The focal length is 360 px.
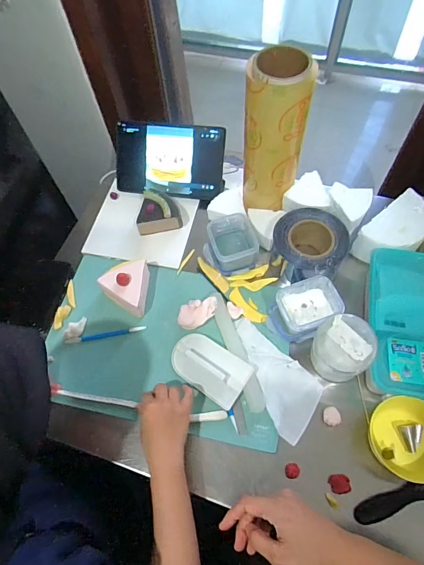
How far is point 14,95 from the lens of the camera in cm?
84.7

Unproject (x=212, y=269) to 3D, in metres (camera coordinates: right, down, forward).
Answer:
(0.000, -0.025, 0.719)

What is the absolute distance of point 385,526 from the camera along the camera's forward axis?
51.7cm

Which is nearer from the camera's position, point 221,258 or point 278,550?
point 278,550

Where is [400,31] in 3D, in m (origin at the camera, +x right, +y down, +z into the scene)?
(0.966, -1.290, 1.852)

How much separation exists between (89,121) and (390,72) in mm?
1873

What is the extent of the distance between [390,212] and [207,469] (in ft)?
1.826

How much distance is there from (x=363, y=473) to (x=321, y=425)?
88 mm

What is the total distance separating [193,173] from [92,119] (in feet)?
1.161

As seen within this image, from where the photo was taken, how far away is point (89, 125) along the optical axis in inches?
36.98

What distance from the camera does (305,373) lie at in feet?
2.016

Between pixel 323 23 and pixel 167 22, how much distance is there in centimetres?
132.1

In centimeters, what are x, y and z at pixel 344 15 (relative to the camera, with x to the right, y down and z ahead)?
(67.2, -135.8, 183.5)

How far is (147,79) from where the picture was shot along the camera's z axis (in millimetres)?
832

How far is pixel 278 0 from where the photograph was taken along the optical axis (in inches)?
76.33

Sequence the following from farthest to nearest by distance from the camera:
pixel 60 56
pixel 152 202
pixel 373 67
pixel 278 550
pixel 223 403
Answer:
pixel 373 67, pixel 60 56, pixel 152 202, pixel 223 403, pixel 278 550

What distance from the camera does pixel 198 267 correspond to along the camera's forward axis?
722mm

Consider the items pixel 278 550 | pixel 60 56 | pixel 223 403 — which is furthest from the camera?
pixel 60 56

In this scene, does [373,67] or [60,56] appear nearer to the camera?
[60,56]

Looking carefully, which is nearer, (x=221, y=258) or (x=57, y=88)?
(x=221, y=258)

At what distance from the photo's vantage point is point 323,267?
63.9cm

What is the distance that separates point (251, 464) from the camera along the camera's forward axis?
568 mm

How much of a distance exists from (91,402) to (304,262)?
0.444m
